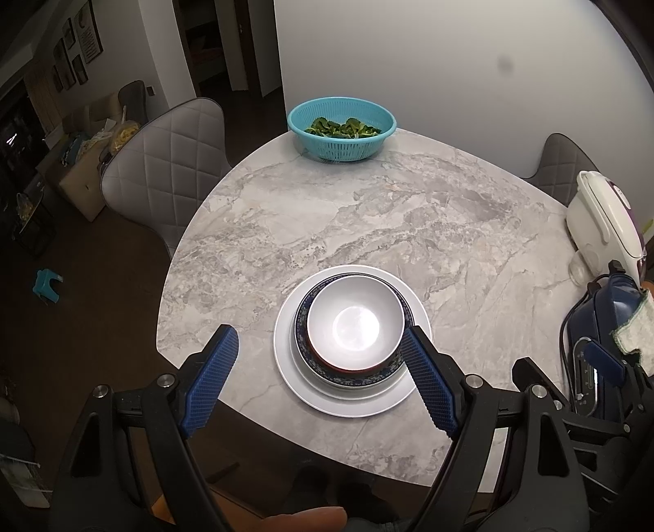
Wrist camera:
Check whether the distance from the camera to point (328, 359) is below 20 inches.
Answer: Yes.
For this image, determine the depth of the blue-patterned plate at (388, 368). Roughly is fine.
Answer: That's 11 inches.
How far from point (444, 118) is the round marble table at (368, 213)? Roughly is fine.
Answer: Roughly 32 inches.
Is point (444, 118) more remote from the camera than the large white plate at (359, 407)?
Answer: Yes.
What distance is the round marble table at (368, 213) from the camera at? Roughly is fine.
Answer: Looks like 19 inches.
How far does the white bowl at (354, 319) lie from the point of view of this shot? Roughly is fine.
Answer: Looks like 12 inches.
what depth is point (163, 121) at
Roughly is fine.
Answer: 22 inches from the camera.
